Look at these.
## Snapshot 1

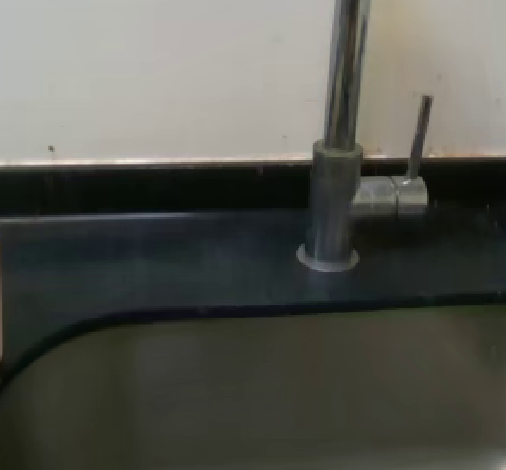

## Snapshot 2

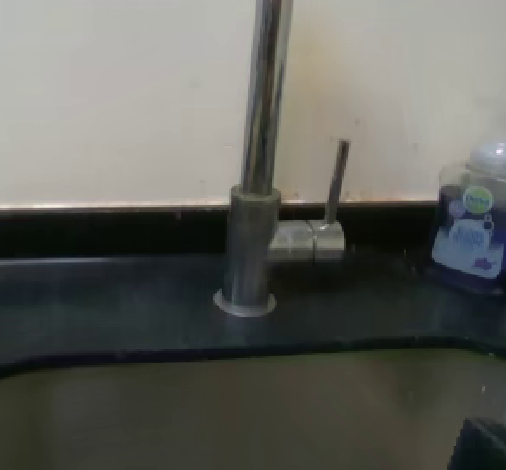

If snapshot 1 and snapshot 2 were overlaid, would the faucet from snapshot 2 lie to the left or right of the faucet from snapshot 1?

left

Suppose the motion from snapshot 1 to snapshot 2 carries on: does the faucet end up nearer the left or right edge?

left

